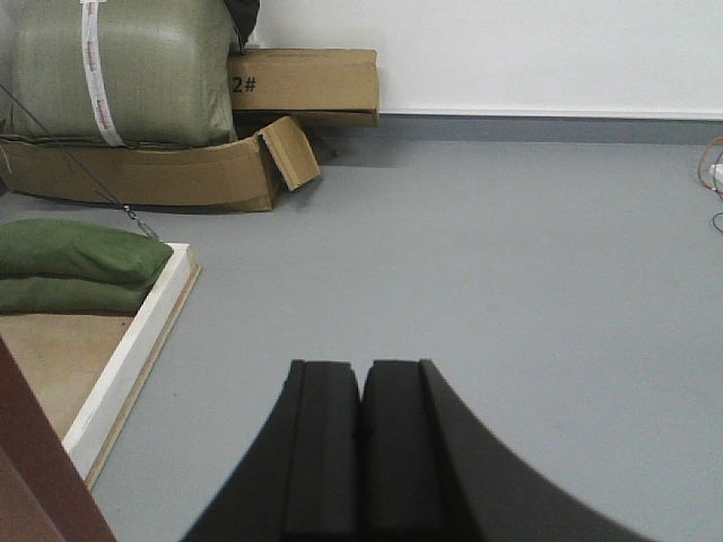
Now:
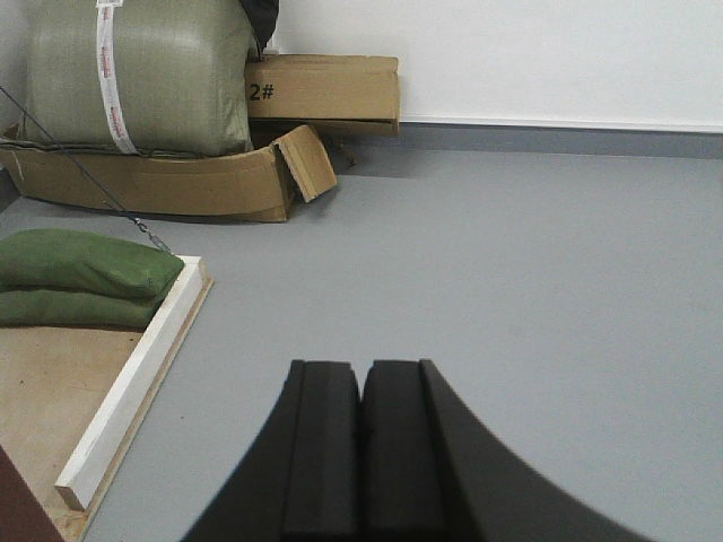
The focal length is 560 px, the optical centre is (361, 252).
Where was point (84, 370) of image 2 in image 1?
[77, 353]
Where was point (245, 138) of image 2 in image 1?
[229, 129]
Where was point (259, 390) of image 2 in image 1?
[248, 367]
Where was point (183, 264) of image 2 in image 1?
[172, 251]
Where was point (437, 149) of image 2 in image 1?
[417, 139]
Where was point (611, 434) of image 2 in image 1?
[581, 398]
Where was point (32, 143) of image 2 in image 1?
[19, 137]
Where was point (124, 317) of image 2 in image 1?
[116, 302]
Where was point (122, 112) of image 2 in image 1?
[108, 105]
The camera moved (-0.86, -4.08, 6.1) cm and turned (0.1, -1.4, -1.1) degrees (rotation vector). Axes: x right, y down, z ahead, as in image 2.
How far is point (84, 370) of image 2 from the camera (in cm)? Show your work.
Same point in image 1: (77, 353)
Lens distortion: small
With the camera's turn undone = (77, 353) rotated by (-0.1, 1.4, 1.1) degrees = (92, 348)
Shift in y = 348 − 370 = -22 px
Pixels from centre = 348 − 252 = 96 px
Depth = (focal length × move down − pixels from centre × move ahead) / shift = (560 × (-4.08) − 96 × 6.1) / (-22) = (-2284.8 − 585.6) / (-22) = -2870.4 / (-22) = 130.5 cm
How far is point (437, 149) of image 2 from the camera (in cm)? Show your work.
Same point in image 1: (417, 139)
Lens distortion: small
With the camera's turn undone = (417, 139) rotated by (-0.1, 1.4, 1.1) degrees = (433, 141)
Shift in y = 141 − 149 = -8 px, too small to triangulate
Estimated depth ≈ 220.4 cm
